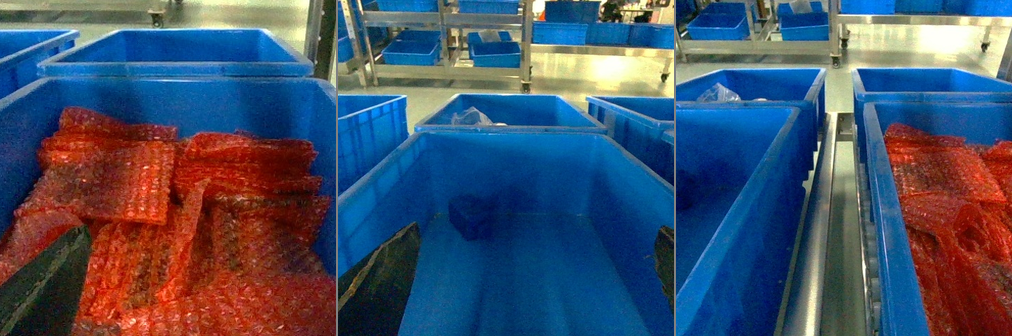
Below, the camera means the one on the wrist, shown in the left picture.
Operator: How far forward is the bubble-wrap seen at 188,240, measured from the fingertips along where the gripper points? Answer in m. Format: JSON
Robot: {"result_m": 0.162}
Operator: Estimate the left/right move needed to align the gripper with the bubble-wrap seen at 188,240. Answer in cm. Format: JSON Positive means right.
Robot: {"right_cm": -3.2}
